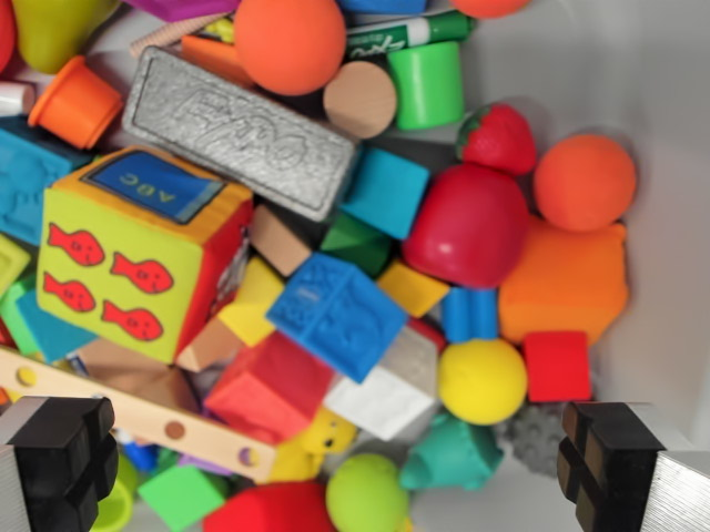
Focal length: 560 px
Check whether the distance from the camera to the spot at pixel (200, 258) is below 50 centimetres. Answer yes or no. Yes.
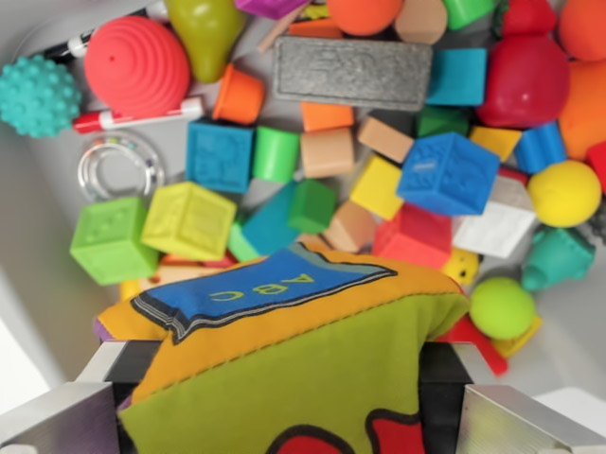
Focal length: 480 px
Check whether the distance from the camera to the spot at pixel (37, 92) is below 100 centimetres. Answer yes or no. Yes.
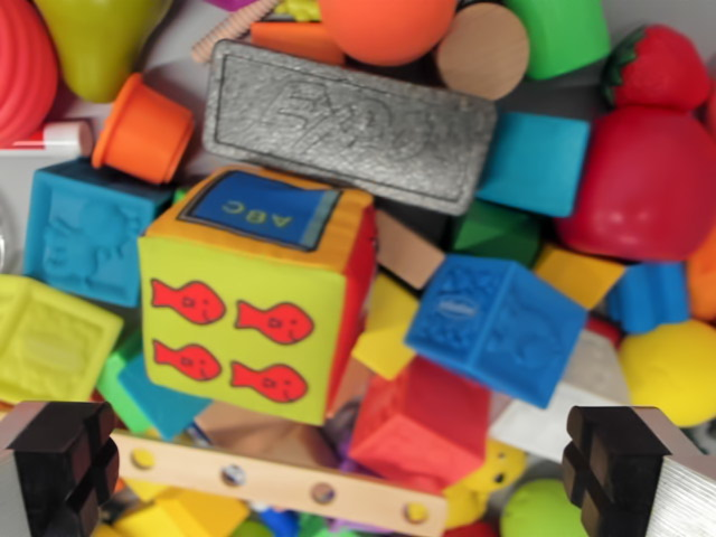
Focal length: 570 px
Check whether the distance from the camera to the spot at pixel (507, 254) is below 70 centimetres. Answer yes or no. Yes.
